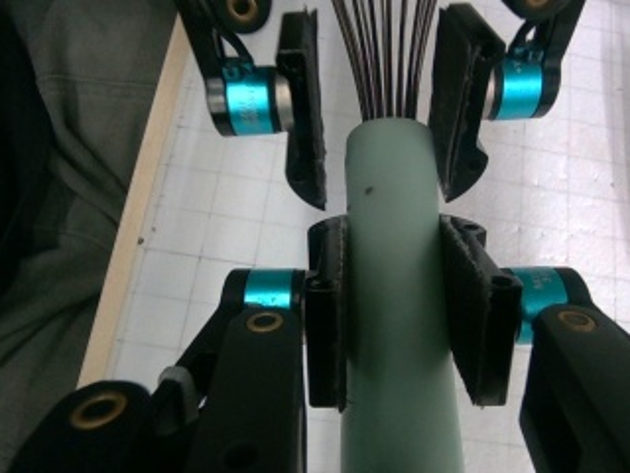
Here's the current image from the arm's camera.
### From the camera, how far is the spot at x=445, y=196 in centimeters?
It's 11.0 centimeters away.

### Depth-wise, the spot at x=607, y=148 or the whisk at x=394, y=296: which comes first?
It looks like the whisk at x=394, y=296 is nearer.

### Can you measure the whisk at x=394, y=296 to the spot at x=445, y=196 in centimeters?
Just about 4.4 centimeters.

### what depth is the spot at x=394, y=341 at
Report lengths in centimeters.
About 7.5 centimeters.

